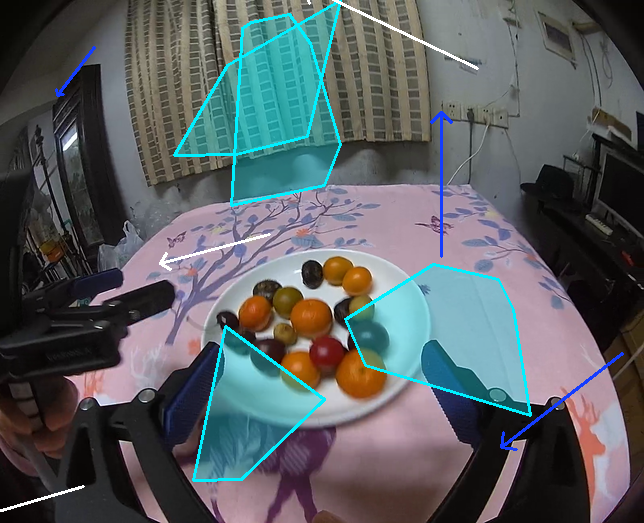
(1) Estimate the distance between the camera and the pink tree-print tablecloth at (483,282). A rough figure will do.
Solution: 29 cm
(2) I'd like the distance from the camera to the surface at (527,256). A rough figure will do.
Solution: 30 cm
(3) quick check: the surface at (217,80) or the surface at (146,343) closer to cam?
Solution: the surface at (146,343)
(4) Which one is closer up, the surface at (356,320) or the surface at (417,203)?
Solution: the surface at (356,320)
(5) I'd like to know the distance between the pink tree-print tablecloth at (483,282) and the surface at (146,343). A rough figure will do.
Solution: 50 cm
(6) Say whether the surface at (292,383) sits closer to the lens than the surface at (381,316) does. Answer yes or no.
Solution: yes
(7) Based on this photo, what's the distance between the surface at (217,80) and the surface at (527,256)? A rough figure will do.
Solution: 111 cm
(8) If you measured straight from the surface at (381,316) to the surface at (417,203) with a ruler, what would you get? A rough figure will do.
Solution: 35 cm
